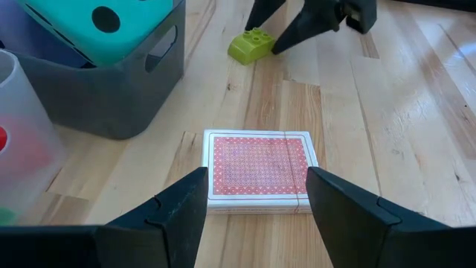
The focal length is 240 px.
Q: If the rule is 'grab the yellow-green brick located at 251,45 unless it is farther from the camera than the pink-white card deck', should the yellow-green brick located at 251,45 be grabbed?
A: no
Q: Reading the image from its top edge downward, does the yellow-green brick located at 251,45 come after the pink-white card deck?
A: no
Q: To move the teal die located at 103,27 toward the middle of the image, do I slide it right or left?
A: right
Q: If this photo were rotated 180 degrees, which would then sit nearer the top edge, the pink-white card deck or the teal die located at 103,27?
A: the pink-white card deck
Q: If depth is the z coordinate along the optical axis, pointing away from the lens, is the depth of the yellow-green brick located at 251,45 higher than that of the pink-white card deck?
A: yes
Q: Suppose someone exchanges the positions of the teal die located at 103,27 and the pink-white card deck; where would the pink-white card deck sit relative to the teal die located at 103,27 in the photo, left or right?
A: left
